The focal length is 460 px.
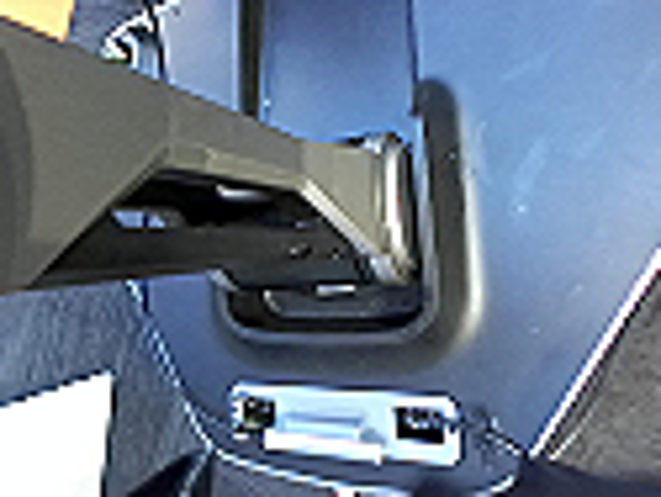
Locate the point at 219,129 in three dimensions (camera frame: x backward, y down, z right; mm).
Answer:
(-212, -56, -52)

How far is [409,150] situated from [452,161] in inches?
1.65

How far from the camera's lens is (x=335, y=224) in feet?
1.049

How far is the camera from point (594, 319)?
37.3 cm

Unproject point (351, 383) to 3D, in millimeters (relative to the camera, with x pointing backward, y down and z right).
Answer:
(-438, 127, 19)

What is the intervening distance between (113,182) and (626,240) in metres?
0.369

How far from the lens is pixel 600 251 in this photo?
37.6cm

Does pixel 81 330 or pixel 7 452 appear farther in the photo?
pixel 81 330

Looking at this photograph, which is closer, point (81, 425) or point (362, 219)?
point (362, 219)

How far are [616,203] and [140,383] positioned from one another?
88.5 cm

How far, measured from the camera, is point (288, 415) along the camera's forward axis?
1.490 ft

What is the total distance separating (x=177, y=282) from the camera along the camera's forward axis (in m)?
0.518

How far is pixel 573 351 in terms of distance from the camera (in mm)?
376

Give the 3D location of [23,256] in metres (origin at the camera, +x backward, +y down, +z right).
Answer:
(-0.121, 0.002, -0.086)

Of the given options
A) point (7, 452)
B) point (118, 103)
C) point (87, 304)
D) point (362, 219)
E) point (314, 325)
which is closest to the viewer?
point (118, 103)

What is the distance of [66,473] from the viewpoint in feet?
2.723

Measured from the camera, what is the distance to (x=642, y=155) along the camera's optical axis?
0.374 metres

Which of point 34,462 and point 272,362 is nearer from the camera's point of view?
point 272,362

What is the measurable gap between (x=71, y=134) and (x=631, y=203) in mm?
387

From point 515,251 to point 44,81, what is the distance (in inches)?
14.20

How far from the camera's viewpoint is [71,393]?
797 mm

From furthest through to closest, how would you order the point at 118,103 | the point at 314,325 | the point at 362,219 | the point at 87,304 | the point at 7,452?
the point at 87,304, the point at 7,452, the point at 314,325, the point at 362,219, the point at 118,103

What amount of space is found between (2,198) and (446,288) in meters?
0.355
